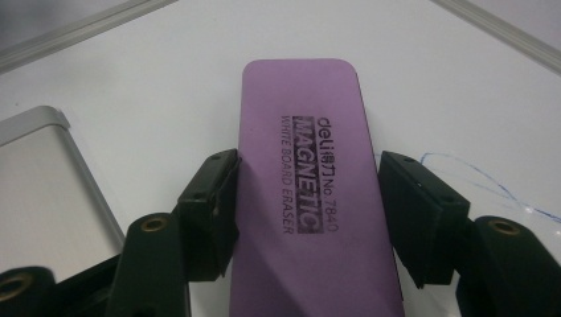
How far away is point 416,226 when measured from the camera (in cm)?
7.2

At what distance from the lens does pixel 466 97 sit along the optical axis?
15.5 centimetres

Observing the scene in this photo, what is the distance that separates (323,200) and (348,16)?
0.495ft

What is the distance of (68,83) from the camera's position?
159 mm

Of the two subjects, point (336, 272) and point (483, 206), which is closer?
point (336, 272)

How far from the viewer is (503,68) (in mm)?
165

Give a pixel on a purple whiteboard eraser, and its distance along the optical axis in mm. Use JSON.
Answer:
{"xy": [301, 132], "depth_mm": 94}

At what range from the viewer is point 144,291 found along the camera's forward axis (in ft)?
0.156

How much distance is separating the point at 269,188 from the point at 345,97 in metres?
0.043

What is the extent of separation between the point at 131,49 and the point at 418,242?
0.182 m

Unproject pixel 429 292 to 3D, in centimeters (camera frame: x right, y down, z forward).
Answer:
(5.4, 4.8, 10.2)

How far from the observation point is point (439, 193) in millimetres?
68

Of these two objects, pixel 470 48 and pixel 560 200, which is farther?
pixel 470 48

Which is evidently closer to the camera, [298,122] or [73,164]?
[298,122]

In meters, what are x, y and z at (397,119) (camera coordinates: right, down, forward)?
(0.060, -0.020, 0.147)

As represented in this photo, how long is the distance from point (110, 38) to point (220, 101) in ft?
0.293

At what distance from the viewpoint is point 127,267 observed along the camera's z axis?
52 mm

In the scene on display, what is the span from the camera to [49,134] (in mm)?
141
